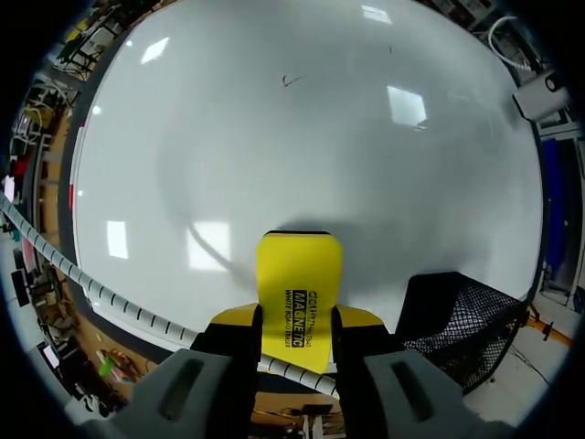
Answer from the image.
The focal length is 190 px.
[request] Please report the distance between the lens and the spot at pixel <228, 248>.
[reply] Looks like 14.4 cm.
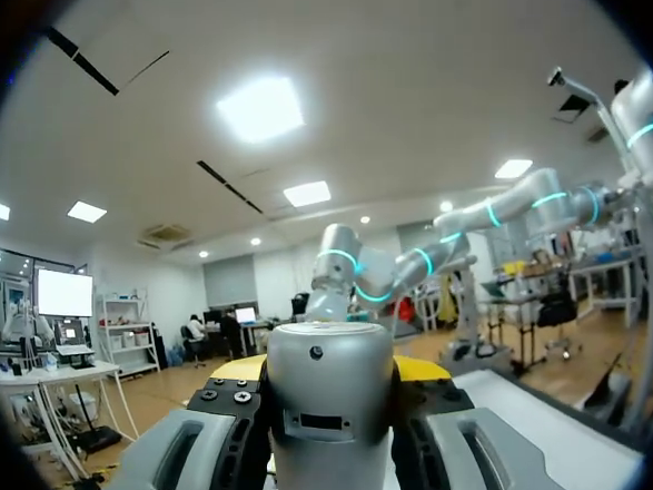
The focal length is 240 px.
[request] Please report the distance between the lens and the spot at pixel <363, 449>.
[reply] Looks like 6.9 cm.
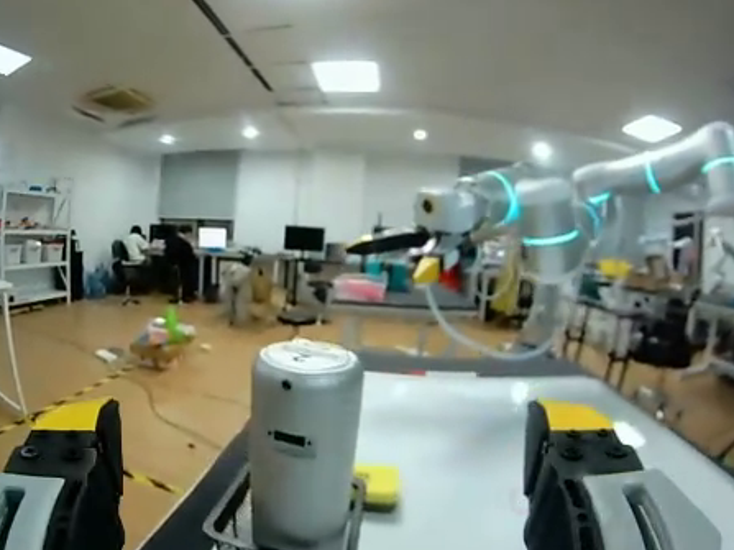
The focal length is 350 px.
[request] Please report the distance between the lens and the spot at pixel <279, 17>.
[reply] Looks like 194.9 cm.
